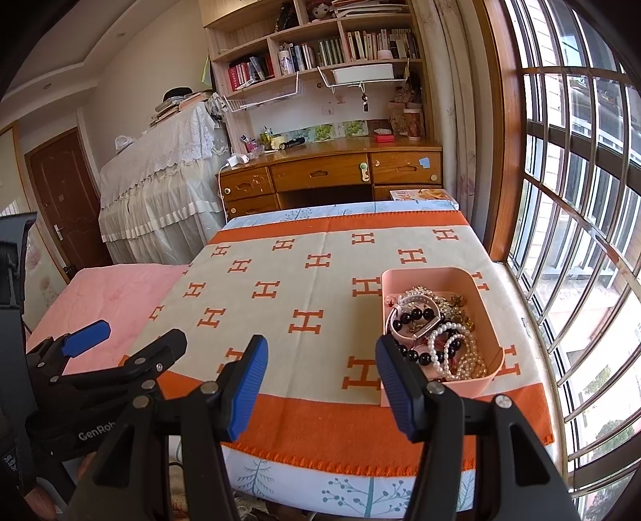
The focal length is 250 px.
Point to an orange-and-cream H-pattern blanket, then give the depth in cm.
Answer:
[313, 288], 40.0 cm

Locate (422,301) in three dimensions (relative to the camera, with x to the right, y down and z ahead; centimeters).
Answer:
(12.9, 3.2, 29.3)

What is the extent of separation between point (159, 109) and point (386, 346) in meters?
1.97

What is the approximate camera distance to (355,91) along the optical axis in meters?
1.20

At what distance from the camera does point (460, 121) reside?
2.460 ft

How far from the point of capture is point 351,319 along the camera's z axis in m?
0.33

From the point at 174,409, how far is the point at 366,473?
195mm

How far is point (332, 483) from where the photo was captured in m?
0.17

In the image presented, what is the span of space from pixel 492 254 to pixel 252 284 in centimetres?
93.7

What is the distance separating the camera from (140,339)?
37.1 cm

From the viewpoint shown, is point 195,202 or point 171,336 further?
point 195,202

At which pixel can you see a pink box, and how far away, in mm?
(468,280), 288 mm

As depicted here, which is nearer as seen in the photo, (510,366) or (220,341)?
(510,366)

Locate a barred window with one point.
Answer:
(568, 200)

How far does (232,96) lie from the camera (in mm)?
1120

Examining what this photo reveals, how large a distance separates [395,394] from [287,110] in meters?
1.73

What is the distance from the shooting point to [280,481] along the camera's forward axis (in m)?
0.18

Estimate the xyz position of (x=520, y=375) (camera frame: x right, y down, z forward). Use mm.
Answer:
(234, 117, 199)

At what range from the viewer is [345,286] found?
389 millimetres

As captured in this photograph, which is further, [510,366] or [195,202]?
[195,202]
